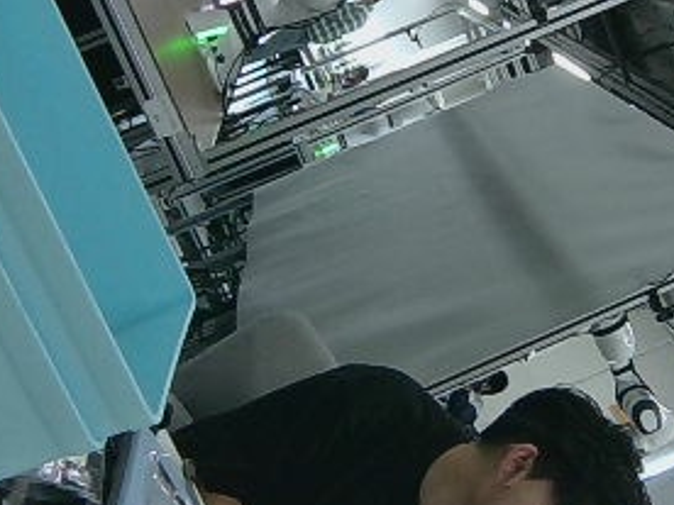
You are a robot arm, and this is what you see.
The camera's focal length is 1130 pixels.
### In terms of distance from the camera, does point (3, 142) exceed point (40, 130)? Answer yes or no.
no

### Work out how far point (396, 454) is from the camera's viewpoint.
about 1619 millimetres

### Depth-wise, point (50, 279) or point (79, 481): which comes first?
point (50, 279)

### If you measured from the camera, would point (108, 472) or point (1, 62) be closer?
point (1, 62)

